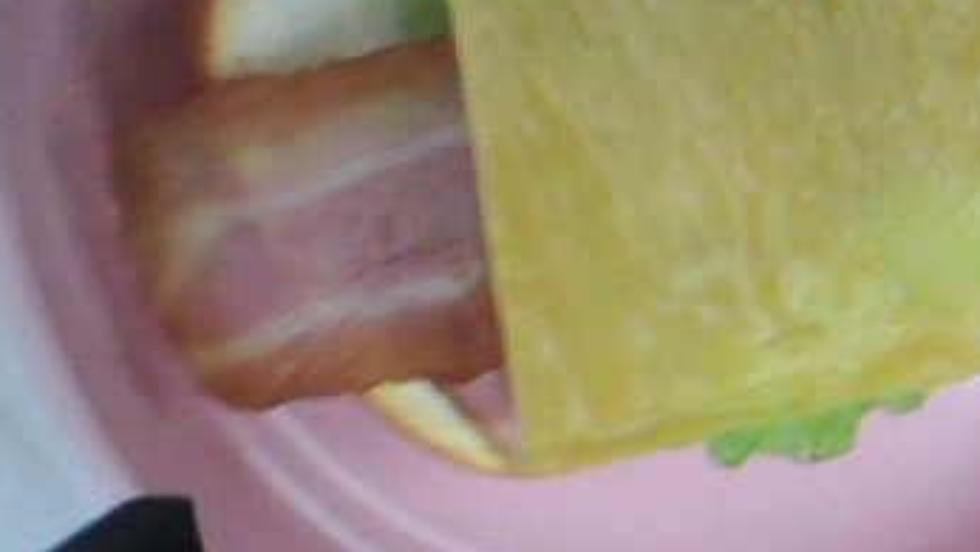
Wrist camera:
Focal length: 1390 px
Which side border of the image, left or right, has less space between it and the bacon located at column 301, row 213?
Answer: left
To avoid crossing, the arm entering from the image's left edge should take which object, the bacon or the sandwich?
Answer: the bacon
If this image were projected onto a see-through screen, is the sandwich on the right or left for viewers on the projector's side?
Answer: right
